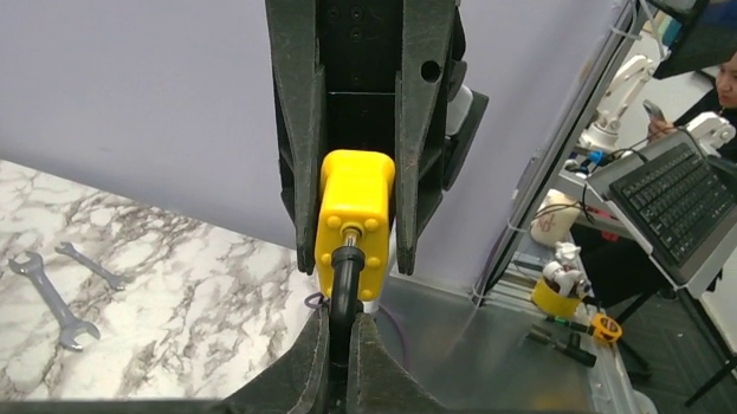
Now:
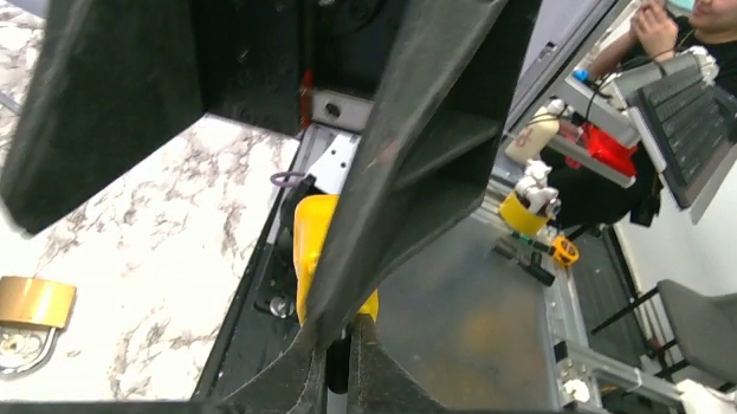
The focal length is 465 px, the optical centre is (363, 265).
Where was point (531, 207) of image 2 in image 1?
[561, 290]
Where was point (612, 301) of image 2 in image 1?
[702, 365]
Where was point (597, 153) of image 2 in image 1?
hidden
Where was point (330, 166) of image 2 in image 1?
hidden
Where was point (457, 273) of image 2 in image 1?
[491, 365]
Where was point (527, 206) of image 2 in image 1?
[557, 289]
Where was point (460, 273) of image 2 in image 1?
[495, 365]
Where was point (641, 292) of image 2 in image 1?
[735, 353]
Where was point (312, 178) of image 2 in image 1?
hidden
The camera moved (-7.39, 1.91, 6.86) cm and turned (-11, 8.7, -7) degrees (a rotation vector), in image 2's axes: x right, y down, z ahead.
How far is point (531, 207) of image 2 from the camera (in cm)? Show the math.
Same point in image 1: (561, 290)
Lens distortion: small
Without the rotation = (561, 290) rotated by (11, -8.7, 7) degrees = (484, 220)
Shift in x = 484 − 531 = -47 px
Pixels from centre = 484 − 363 = 121 px
Depth = (focal length × move right − pixels from centre × move ahead) / shift = (465 × (-7.39) − 121 × 6.86) / (-47) = (-3436.35 − 830.06) / (-47) = -4266.41 / (-47) = 90.8 cm
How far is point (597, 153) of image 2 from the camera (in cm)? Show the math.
Same point in image 1: hidden, so can't triangulate
Depth by eye ≈ 128.4 cm
